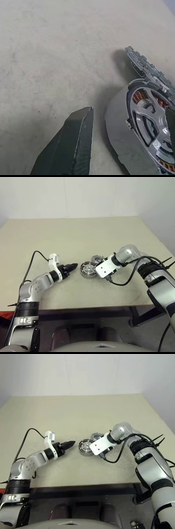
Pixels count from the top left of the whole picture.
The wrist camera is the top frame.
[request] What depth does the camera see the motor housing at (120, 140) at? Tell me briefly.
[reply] That's 13.9 cm.
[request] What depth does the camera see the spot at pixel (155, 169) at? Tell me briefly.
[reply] That's 12.4 cm.
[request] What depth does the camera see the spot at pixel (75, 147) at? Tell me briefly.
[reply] That's 6.8 cm.
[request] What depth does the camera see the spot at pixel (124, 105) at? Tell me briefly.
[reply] That's 14.8 cm.
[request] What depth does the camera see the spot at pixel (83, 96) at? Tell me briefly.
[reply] That's 16.7 cm.
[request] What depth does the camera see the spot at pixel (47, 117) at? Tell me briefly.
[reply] That's 13.7 cm.
